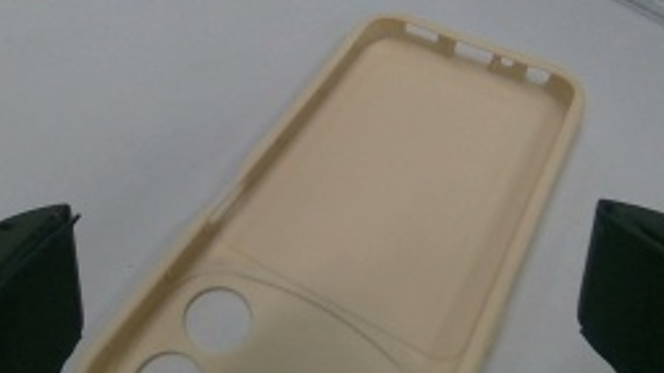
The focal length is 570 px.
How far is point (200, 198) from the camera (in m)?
0.18
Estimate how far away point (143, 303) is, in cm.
15.4
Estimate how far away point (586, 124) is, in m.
0.19
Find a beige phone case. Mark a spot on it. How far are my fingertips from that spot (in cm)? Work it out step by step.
Where the fingertips would meet: pixel (319, 232), depth ~ 11.4 cm
Beige phone case: pixel (360, 240), depth ~ 16.5 cm
Ahead = object depth - fingertip depth = 16.5 - 11.4 = 5.1 cm
Right of the fingertips ~ 1.6 cm
Down from the fingertips ~ 0.6 cm
Straight-line distance = sqrt(ahead**2 + right**2 + down**2) = sqrt(5.1**2 + 1.6**2 + 0.6**2) = 5.4 cm
